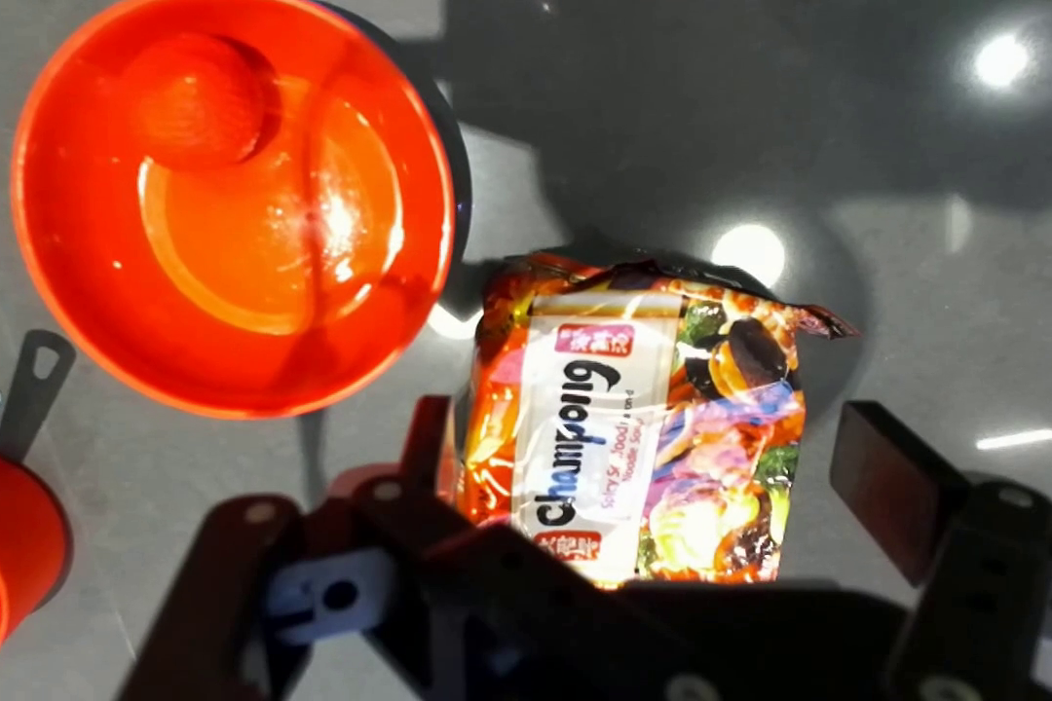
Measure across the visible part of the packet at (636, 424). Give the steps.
Physical size ≈ 13.2 cm
Edges: (472, 374), (794, 472)
Size in pixels = sqrt((794 - 472)^2 + (472 - 374)^2) = 337 px
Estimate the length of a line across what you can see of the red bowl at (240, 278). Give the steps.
Physical size ≈ 14.2 cm
Edges: (13, 209), (453, 209)
Size in pixels = 453 - 13 = 440 px
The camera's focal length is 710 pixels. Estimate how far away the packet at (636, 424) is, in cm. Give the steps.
Depth = focal length * physical size / size in pixels = 710 * 13.2 / 337 = 27.8 cm
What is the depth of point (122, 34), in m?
0.224
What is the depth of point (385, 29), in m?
0.265
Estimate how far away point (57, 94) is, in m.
0.226
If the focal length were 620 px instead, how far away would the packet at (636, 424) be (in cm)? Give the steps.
Depth = focal length * physical size / size in pixels = 620 * 13.2 / 337 = 24.3 cm
